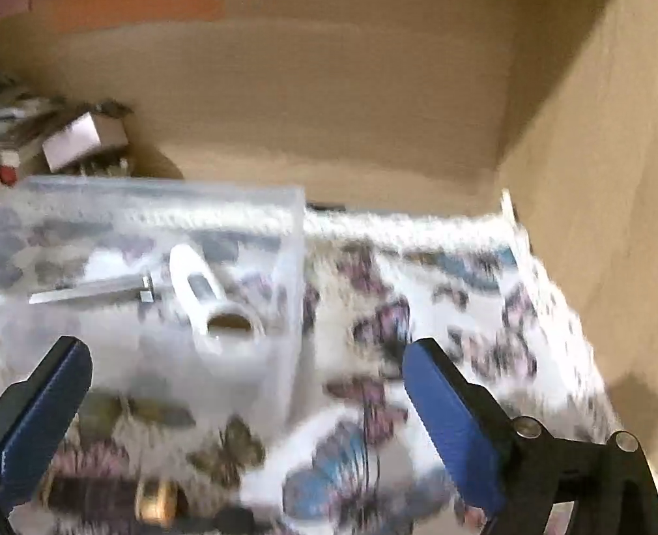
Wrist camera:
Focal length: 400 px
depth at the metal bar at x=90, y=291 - 27 cm
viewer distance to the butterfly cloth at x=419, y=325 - 30 cm
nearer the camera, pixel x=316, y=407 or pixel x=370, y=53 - pixel x=316, y=407
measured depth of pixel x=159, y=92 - 38 cm
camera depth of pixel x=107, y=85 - 37 cm
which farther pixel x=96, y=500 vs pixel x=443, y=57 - pixel x=443, y=57
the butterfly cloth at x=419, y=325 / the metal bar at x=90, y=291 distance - 25 cm
